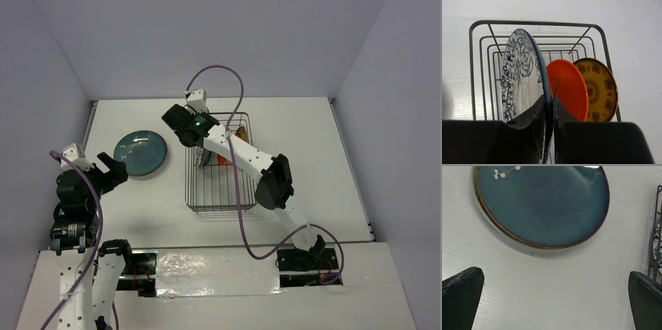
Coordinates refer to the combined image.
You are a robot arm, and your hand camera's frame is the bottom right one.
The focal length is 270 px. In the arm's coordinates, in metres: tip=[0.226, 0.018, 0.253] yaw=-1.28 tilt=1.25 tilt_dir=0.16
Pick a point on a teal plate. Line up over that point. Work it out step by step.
Teal plate: at (543, 183)
Where the gripper would land: (492, 313)
Error right in the picture ≈ 0.057 m
Error up in the picture ≈ 0.203 m
Picture right, in the arm's axes = (cos(yaw), sin(yaw)) = (cos(-1.28), sin(-1.28)) = (0.287, -0.958)
Picture up, in the arm's axes = (-sin(yaw), cos(yaw)) = (0.958, 0.287)
Move = error right * picture right + error up * picture up = 0.057 * (0.287, -0.958) + 0.203 * (0.958, 0.287) = (0.211, 0.004) m
Goal = tip + move = (0.226, 0.018) + (0.211, 0.004) = (0.437, 0.022) m
Distance to move = sqrt(0.211^2 + 0.004^2) = 0.211 m
Lined up already (within 0.02 m)? 0.211 >= 0.02, so no
